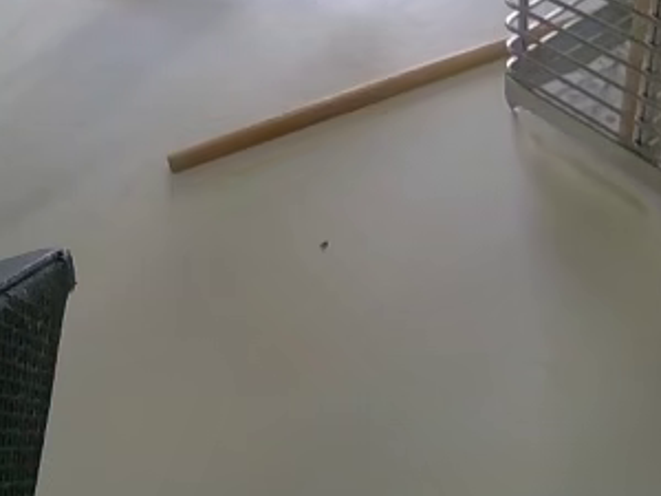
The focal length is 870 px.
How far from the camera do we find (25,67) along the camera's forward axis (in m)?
0.429

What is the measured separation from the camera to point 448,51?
0.392 metres

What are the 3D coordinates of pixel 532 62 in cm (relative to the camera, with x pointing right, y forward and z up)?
(7.9, 35.0, 7.3)

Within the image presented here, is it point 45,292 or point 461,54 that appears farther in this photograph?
point 461,54

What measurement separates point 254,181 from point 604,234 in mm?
134

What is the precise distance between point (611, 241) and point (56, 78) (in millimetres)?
270

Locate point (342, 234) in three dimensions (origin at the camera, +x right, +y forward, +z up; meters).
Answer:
(0.004, 0.327, 0.005)

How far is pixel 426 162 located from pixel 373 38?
8.8 cm

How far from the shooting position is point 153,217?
34.6 cm

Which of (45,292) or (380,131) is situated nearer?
(45,292)

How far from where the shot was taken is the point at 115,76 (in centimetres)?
41.4

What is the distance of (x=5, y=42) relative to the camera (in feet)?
1.470

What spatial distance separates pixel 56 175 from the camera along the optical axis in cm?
37.1

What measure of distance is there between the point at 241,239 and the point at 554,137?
5.05 inches

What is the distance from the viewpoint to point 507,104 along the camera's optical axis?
0.359m

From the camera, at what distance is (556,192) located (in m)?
0.327

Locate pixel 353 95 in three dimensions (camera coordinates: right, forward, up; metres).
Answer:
(0.009, 0.372, 0.065)

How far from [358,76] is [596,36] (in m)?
0.099

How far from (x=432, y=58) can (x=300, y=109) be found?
67 mm

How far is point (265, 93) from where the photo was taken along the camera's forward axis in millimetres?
389
